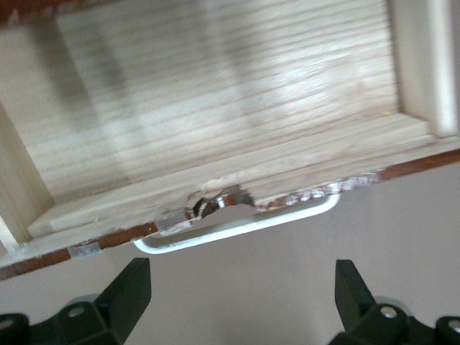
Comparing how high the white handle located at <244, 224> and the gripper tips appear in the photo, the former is higher.
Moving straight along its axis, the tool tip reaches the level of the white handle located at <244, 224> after 8.4 cm.
